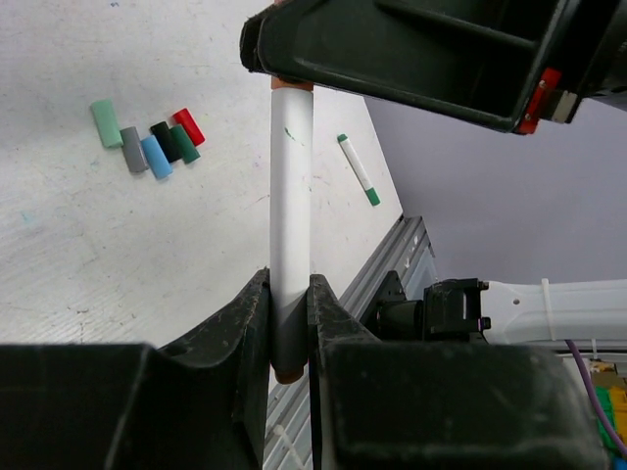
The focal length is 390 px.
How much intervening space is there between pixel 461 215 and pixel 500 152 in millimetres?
134

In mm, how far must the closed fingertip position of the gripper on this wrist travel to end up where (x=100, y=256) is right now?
161

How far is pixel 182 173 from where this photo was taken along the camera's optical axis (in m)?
0.312

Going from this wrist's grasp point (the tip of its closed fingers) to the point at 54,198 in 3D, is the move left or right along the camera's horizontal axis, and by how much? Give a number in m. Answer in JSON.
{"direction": "left", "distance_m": 0.147}

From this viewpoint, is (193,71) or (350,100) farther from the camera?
(350,100)

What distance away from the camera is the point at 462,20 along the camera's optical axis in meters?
0.110

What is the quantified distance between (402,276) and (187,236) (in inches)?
16.81

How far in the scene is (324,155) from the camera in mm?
501

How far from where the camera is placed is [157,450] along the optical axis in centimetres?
4.2

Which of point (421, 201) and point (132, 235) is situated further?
point (421, 201)

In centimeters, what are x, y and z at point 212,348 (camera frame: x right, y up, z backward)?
(-1.9, -2.2, -7.7)

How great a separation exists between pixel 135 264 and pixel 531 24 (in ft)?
0.833

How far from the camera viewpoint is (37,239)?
219 millimetres

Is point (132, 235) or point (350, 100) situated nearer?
point (132, 235)

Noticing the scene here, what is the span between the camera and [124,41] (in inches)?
11.32

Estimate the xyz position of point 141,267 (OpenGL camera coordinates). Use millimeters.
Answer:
(-116, -21, -269)

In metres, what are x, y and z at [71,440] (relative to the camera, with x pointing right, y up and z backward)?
(-0.018, -0.016, -0.029)

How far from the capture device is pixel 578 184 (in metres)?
0.607

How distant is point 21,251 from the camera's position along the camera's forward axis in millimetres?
212

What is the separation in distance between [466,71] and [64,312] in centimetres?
23.9

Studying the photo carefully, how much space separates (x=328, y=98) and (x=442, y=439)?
55.1 centimetres

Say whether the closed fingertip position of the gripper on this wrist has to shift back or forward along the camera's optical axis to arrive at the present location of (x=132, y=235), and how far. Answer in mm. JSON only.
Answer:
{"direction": "forward", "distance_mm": 118}

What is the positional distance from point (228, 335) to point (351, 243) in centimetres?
44.2

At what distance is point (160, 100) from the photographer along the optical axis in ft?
1.003

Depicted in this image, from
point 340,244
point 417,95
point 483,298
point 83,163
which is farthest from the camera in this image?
point 340,244

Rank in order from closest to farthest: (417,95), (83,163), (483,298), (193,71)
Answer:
1. (417,95)
2. (83,163)
3. (193,71)
4. (483,298)

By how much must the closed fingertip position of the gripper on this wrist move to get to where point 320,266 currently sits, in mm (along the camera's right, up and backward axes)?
(22, -16, -303)
